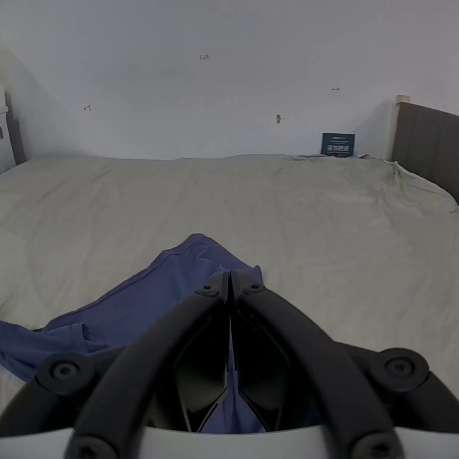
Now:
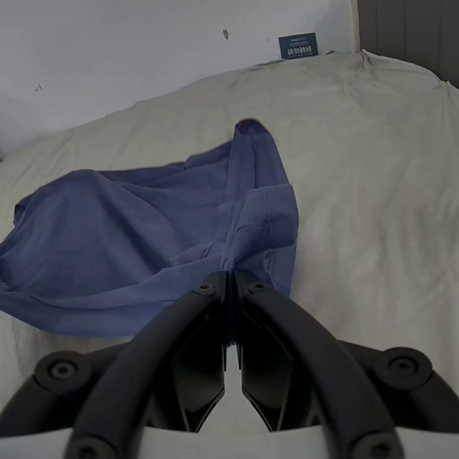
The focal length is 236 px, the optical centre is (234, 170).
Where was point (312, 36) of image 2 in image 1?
[352, 137]
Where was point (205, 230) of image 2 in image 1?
hidden
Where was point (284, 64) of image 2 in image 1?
[323, 160]
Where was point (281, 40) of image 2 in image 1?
[325, 135]
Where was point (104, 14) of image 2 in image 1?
[173, 64]
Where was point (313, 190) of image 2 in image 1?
[350, 295]
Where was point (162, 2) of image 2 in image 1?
[230, 72]
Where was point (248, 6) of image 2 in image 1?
[304, 98]
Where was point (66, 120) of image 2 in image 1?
[104, 148]
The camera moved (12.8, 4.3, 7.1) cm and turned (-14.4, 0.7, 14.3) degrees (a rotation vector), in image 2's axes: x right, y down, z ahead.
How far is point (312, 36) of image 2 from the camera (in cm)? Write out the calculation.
In image 1: (352, 137)
Lens distortion: too large to triangulate
Depth by eye ~ 92.4 cm
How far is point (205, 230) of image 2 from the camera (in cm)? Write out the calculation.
In image 1: hidden, so can't triangulate
Depth by eye ~ 28.5 cm
